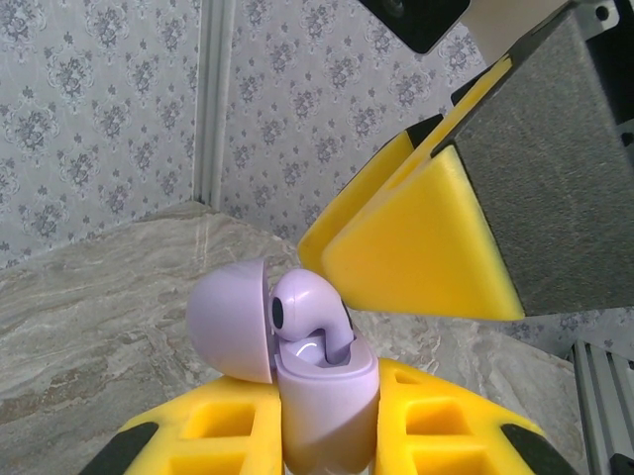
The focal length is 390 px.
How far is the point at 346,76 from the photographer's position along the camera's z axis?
2.099 ft

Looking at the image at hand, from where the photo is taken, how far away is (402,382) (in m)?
0.081

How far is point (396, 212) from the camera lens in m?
0.067

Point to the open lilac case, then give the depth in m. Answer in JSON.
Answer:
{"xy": [329, 385], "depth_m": 0.068}

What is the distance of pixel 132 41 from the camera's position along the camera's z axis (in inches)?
22.52

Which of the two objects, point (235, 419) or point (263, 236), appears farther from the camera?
point (263, 236)

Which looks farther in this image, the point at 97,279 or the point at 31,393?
the point at 97,279

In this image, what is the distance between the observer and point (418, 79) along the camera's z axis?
0.594m

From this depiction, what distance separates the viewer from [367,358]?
7.4 centimetres

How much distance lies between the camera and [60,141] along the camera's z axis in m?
0.530

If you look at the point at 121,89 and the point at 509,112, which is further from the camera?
the point at 121,89

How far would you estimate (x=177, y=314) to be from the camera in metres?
0.486

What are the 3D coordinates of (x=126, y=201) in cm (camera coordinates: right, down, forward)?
(-32.7, -6.3, 67.0)

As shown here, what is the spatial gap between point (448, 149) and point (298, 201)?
0.706 metres

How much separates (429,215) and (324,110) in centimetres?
65.0

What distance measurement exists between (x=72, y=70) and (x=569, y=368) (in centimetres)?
79.1

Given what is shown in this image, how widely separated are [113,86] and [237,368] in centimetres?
62.5

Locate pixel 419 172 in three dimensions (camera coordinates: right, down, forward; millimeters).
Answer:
(17, -11, 64)

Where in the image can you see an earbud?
(302,309)
